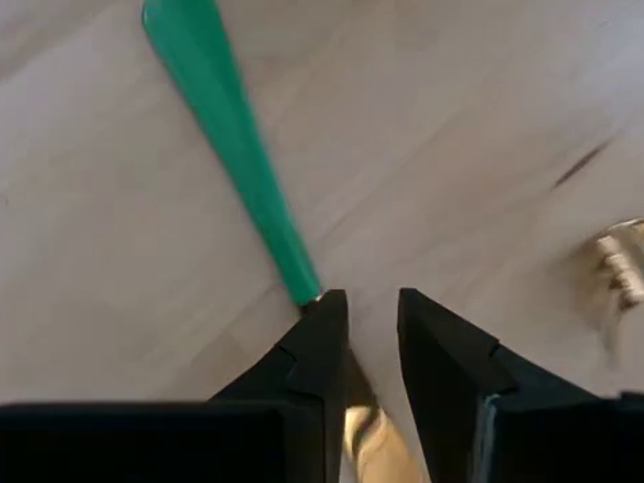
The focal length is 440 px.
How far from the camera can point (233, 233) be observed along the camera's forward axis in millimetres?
131

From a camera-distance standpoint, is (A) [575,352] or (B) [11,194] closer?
(B) [11,194]

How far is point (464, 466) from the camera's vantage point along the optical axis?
67mm

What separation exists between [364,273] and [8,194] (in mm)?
106

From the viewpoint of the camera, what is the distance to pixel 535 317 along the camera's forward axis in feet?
0.474

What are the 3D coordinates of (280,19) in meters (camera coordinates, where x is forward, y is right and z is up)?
(0.142, -0.013, 0.072)

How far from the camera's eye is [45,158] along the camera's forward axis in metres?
0.127

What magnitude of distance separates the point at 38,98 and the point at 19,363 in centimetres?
7.6

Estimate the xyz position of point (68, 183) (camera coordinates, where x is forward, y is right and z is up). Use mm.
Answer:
(127, -74, 17)

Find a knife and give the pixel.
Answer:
(236, 146)

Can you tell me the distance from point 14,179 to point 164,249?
4.7 cm

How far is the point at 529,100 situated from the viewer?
0.500ft

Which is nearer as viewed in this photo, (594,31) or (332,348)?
(332,348)

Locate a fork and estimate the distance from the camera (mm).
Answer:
[635, 255], 149 mm

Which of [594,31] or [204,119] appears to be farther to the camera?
[594,31]

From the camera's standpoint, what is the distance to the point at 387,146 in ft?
0.469

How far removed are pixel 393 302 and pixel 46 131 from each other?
115mm

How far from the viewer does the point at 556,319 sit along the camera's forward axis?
0.145m

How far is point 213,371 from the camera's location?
12.7 centimetres
